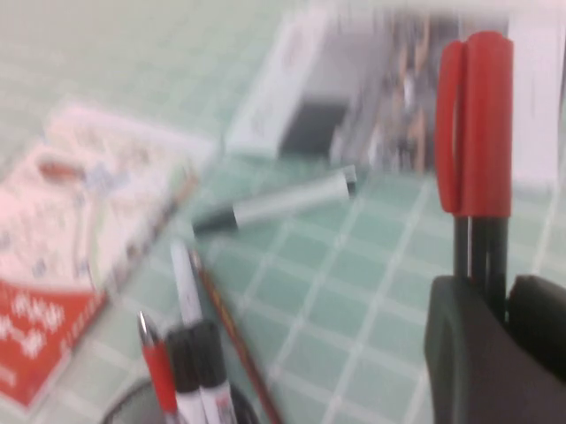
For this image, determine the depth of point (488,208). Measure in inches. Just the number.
5
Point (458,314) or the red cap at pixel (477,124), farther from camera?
red cap at pixel (477,124)
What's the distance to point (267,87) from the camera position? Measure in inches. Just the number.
22
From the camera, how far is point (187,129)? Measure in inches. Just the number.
21
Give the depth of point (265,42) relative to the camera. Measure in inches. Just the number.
24
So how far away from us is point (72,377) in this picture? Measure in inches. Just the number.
16
